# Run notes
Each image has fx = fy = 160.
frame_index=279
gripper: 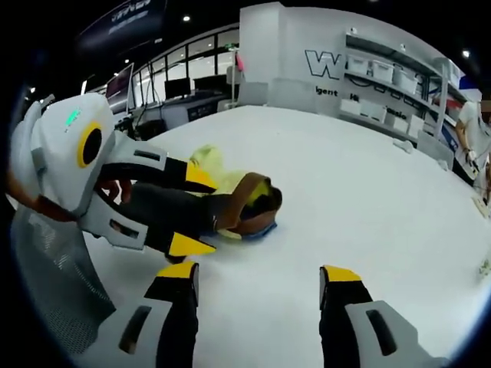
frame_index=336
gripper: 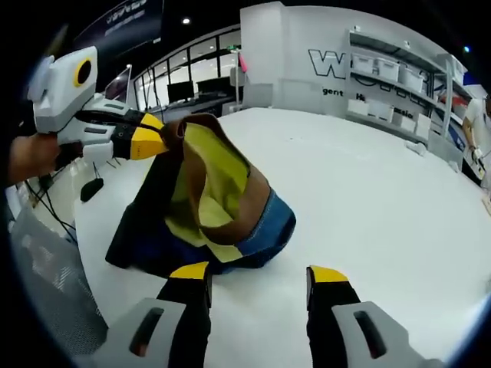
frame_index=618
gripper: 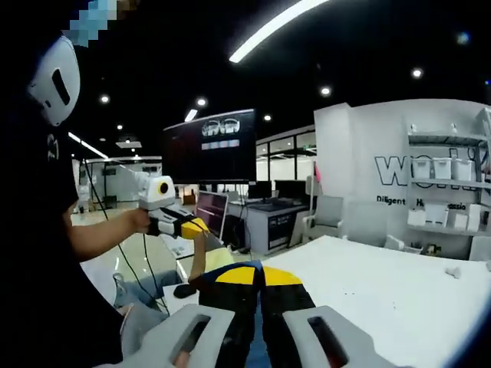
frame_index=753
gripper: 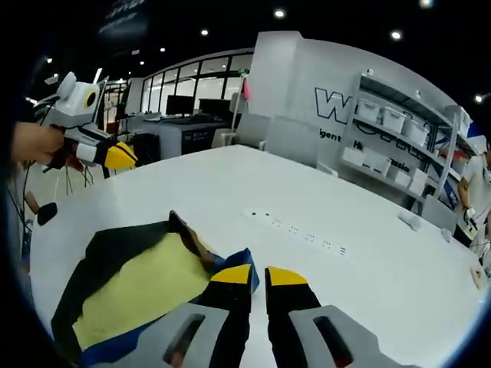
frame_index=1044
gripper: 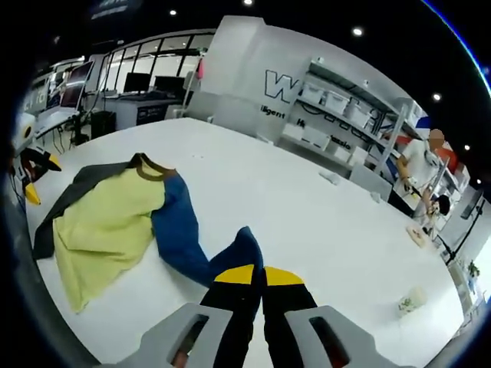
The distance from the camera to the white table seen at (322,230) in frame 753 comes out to 0.371 m.
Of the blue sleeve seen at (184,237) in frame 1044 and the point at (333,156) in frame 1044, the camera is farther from the point at (333,156) in frame 1044.
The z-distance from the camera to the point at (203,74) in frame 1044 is 2.049 m.
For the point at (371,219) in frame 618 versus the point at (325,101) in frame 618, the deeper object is the point at (325,101) in frame 618.
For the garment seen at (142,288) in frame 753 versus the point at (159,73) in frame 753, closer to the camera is the garment seen at (142,288) in frame 753.
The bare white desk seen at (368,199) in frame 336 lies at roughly 0.242 m from the camera.
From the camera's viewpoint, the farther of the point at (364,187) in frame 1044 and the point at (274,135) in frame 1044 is the point at (274,135) in frame 1044.
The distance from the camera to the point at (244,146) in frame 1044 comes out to 0.816 m.
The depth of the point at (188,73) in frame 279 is 3.227 m.
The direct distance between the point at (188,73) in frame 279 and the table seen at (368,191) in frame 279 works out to 4.788 m.
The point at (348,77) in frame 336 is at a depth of 1.278 m.
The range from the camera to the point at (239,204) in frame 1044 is 0.399 m.
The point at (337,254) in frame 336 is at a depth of 0.168 m.
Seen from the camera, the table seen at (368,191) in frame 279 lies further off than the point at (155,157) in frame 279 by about 0.142 m.
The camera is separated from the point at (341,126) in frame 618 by 2.311 m.
